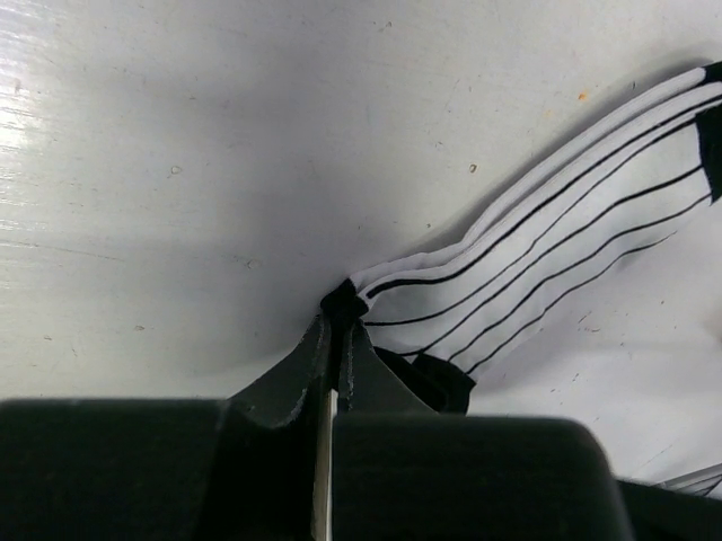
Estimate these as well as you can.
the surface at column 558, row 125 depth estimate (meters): 0.145
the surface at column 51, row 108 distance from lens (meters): 0.089
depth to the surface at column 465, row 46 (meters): 0.117
